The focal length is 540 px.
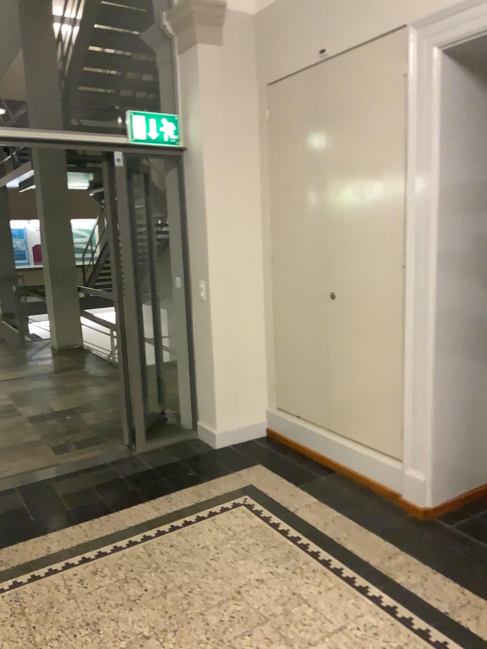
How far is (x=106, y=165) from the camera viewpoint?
3.73 metres

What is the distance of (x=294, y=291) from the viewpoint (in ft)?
12.0

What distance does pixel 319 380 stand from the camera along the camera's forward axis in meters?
3.54

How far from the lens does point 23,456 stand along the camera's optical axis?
3834 mm

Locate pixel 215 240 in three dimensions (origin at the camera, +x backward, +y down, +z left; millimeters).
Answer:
(-3686, -525, 184)

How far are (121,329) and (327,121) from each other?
2.09m

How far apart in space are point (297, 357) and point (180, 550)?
5.08 ft

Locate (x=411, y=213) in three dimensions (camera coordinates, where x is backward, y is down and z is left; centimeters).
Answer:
(-269, -52, -84)

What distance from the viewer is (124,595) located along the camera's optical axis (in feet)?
7.60

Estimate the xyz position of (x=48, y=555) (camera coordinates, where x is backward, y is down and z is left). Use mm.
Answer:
(-2619, 1160, 947)

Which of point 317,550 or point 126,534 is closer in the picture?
point 317,550

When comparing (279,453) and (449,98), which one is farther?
(279,453)

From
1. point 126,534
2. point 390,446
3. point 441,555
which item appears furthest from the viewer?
point 390,446

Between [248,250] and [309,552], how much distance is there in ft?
6.83

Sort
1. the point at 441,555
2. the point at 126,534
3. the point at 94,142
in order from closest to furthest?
the point at 441,555, the point at 126,534, the point at 94,142

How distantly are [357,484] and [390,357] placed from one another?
815mm

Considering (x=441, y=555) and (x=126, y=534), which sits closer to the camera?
(x=441, y=555)

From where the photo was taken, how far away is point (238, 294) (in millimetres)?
3854

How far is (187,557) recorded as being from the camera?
2.57m

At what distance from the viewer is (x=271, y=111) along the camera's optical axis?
3.65 meters

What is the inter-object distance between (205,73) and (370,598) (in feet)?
10.5

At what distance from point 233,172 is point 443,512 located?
8.12 feet

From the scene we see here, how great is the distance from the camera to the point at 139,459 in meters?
3.72
